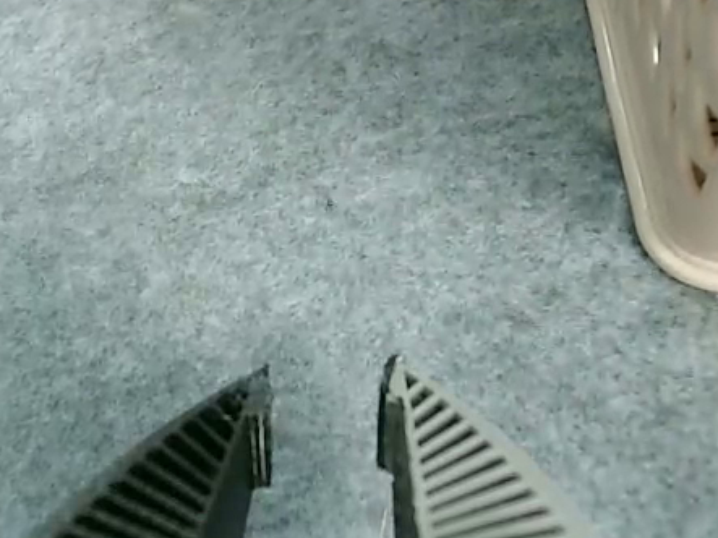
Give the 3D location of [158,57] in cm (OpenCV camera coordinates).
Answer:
(-6.3, -6.6, 22.5)

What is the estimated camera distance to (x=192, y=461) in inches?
4.15

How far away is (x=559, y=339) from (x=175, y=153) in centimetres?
11.6

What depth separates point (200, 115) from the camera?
21.2 centimetres

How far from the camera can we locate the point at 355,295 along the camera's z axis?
0.580 ft

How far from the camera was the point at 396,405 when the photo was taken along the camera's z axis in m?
0.11

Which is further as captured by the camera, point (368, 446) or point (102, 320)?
point (102, 320)

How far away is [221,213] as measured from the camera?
0.20 metres

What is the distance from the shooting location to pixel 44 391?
0.18m

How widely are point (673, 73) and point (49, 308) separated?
158mm

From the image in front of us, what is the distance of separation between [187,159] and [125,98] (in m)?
0.03

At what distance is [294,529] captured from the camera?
0.508 ft

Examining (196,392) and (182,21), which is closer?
(196,392)

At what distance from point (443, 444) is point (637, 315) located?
0.260ft

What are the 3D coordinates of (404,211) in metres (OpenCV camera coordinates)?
(0.011, -0.014, 0.185)

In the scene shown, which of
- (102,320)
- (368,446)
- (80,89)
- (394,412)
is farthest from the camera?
(80,89)

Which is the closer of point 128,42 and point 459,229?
point 459,229

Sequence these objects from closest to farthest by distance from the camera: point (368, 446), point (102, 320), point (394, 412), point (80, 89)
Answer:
point (394, 412) → point (368, 446) → point (102, 320) → point (80, 89)

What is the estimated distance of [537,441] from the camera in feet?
0.51

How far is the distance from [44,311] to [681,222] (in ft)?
0.51

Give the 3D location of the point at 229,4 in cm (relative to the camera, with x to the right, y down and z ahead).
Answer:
(-4.1, -8.3, 23.0)

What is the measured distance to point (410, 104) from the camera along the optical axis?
199 mm

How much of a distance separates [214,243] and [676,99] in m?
0.11
